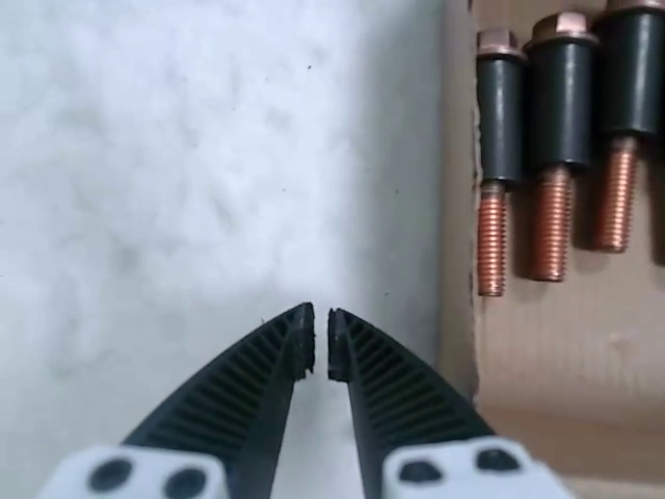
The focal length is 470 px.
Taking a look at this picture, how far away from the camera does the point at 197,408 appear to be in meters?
0.092

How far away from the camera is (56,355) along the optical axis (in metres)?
0.187

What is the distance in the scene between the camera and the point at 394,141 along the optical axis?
0.188 metres

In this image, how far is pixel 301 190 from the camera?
189 mm

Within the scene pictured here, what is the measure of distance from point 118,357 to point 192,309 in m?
0.034

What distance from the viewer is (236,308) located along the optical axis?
0.187 m

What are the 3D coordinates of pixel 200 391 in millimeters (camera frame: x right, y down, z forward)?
(-29, 29, 97)

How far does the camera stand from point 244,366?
0.107 metres

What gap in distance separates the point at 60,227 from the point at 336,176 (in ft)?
0.372

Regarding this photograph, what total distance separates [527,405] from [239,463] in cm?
13.4

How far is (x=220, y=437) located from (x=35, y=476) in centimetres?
15.1

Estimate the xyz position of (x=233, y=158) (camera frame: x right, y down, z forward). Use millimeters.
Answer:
(-44, -37, 191)

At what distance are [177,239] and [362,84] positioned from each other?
9.8cm

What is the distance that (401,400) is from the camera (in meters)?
0.096

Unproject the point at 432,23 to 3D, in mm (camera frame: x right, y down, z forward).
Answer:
(37, -92, 191)

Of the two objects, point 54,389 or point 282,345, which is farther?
point 54,389

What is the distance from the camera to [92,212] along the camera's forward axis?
0.191 meters

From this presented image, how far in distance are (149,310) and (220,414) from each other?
110mm

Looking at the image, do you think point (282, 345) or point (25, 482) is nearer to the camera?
point (282, 345)

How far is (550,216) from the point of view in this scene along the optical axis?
6.70 inches

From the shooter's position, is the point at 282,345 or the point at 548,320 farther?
the point at 548,320
